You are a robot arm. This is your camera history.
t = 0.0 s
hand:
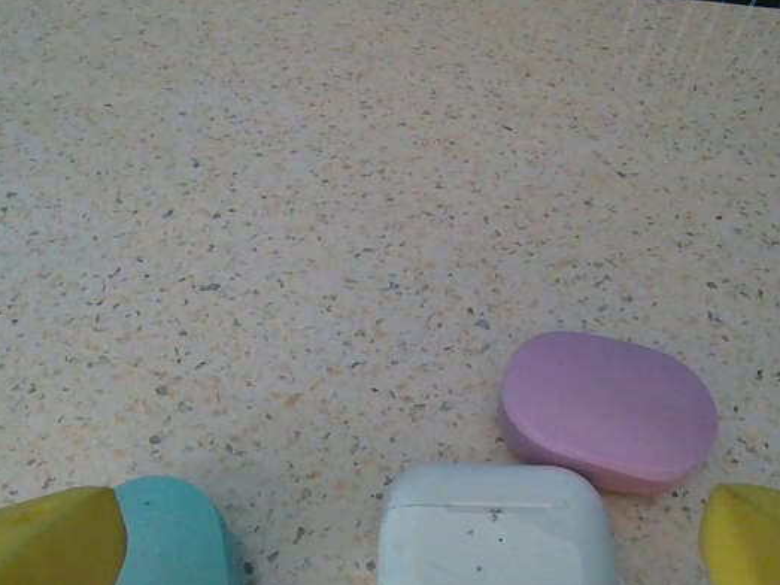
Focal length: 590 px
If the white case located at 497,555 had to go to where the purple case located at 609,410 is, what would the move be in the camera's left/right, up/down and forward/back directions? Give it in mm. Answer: right 34, up 31, forward 20
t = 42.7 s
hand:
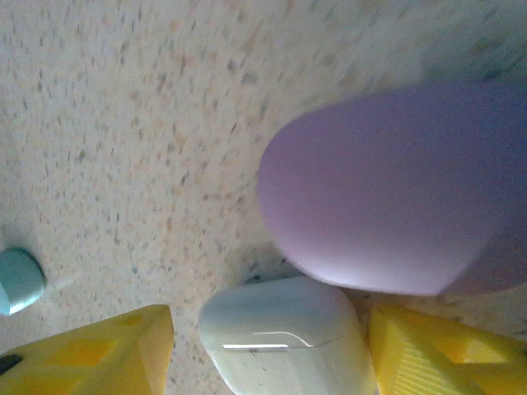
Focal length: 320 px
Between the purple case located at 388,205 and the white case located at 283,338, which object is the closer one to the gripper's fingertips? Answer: white case
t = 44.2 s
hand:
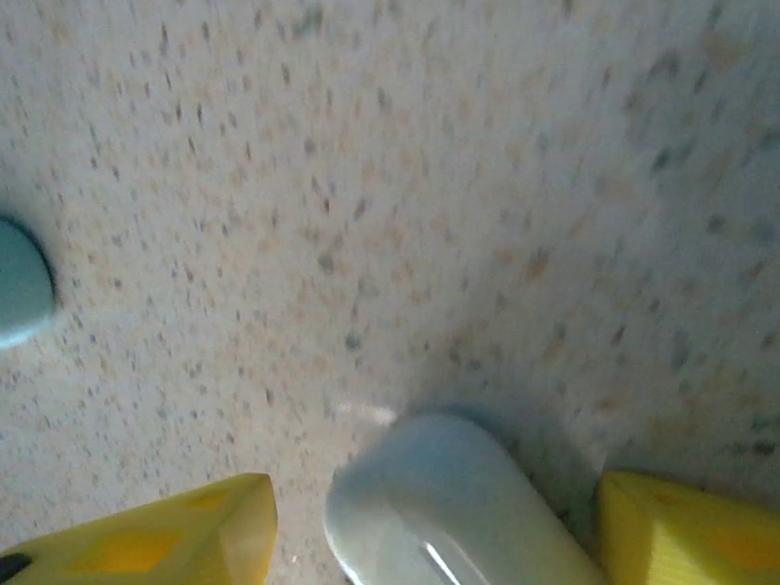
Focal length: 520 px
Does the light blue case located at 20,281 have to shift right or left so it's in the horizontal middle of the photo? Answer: right
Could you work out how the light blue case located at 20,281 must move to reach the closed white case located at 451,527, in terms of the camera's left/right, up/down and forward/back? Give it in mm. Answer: right 120, down 47, back 52
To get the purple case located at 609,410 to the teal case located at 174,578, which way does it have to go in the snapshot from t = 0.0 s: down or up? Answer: down
